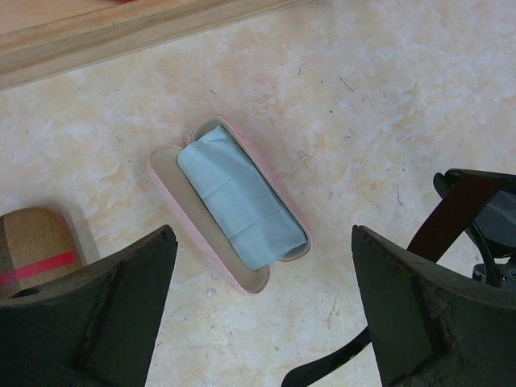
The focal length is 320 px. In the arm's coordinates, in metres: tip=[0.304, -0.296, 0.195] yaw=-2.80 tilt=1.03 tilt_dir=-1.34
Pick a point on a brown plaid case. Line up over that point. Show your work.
Brown plaid case: at (37, 242)
Going straight down, the gripper lands at: (235, 238)
Error right in the picture ~ -0.166 m
Error up in the picture ~ -0.005 m
Picture right, in the arm's axes = (cos(yaw), sin(yaw)) = (cos(-2.80), sin(-2.80)) = (-0.942, -0.335)
Picture up, in the arm's axes = (-sin(yaw), cos(yaw)) = (0.335, -0.942)
Move = error right * picture right + error up * picture up = -0.166 * (-0.942, -0.335) + (-0.005) * (0.335, -0.942) = (0.155, 0.060) m
Target = tip + move = (0.304, -0.296) + (0.155, 0.060) = (0.459, -0.236) m
Length of the move = sqrt(0.155**2 + 0.060**2) = 0.166 m
Already lined up (within 0.02 m)? 0.166 >= 0.02, so no
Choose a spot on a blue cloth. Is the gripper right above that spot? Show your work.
Blue cloth: at (239, 201)
Going straight down, the gripper lands at: (235, 238)
Error right in the picture ~ 0.003 m
Error up in the picture ~ 0.035 m
Picture right, in the arm's axes = (cos(yaw), sin(yaw)) = (cos(-2.80), sin(-2.80)) = (-0.942, -0.335)
Picture up, in the arm's axes = (-sin(yaw), cos(yaw)) = (0.335, -0.942)
Move = error right * picture right + error up * picture up = 0.003 * (-0.942, -0.335) + 0.035 * (0.335, -0.942) = (0.009, -0.034) m
Target = tip + move = (0.304, -0.296) + (0.009, -0.034) = (0.313, -0.330) m
Length of the move = sqrt(0.009**2 + (-0.034)**2) = 0.035 m
Lined up (within 0.02 m)? 0.035 >= 0.02, so no
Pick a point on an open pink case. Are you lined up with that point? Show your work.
Open pink case: at (170, 188)
Going straight down, the gripper lands at: (235, 238)
Error right in the picture ~ -0.059 m
Error up in the picture ~ 0.042 m
Picture right, in the arm's axes = (cos(yaw), sin(yaw)) = (cos(-2.80), sin(-2.80)) = (-0.942, -0.335)
Picture up, in the arm's axes = (-sin(yaw), cos(yaw)) = (0.335, -0.942)
Move = error right * picture right + error up * picture up = -0.059 * (-0.942, -0.335) + 0.042 * (0.335, -0.942) = (0.070, -0.020) m
Target = tip + move = (0.304, -0.296) + (0.070, -0.020) = (0.374, -0.316) m
Length of the move = sqrt(0.070**2 + (-0.020)**2) = 0.073 m
Lined up (within 0.02 m)? 0.073 >= 0.02, so no
